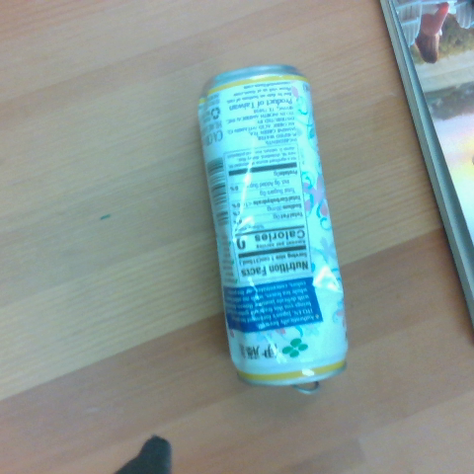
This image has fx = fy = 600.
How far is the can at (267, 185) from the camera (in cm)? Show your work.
True span ≈ 13.9 cm
Opposite edges: (252, 68), (295, 385)
Apparent span = sqrt((295 - 252)^2 + (385 - 68)^2) = 320 px
Depth = focal length * true span / apparent span = 600 * 13.9 / 320 = 26.1 cm
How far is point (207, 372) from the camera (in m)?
0.304
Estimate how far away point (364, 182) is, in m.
0.317
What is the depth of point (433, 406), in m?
0.311
